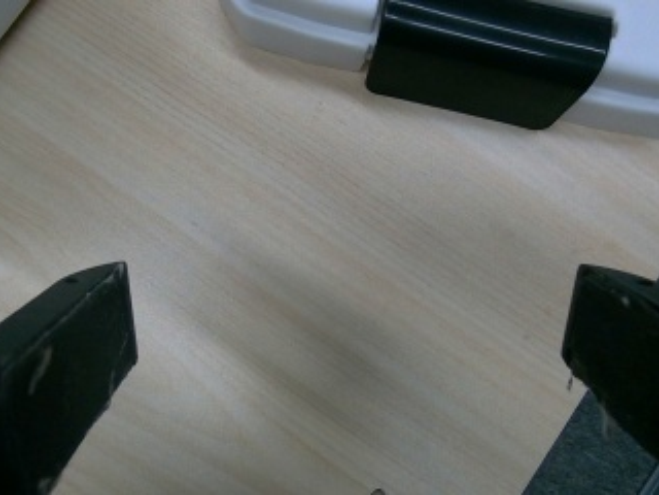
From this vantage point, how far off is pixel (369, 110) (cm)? 16cm
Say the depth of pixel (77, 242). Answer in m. 0.15m
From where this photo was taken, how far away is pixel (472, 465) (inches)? 6in
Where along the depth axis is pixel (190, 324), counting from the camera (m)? 0.15m
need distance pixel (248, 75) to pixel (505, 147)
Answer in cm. 9cm
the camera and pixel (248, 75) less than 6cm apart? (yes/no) no
